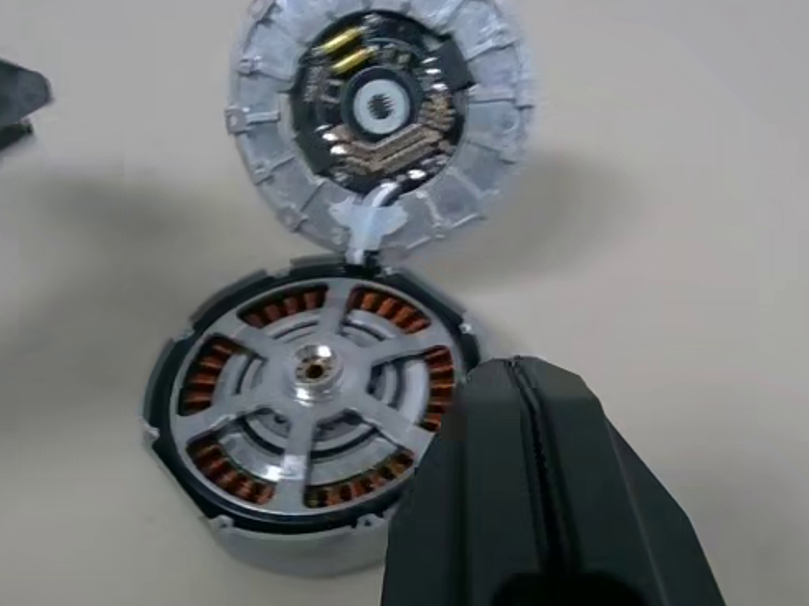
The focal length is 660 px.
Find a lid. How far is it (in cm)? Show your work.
Location: (380, 111)
Opposite edges: (244, 162), (516, 27)
Size in pixels = √((516 - 244)² + (162 - 27)²) = 304 px
Actual size ≈ 9.3 cm
Depth = focal length × actual size / size in pixels = 660 × 9.3 / 304 = 20.2 cm
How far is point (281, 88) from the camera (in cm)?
20.1
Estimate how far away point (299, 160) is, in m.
0.21
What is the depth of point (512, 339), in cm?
22.5
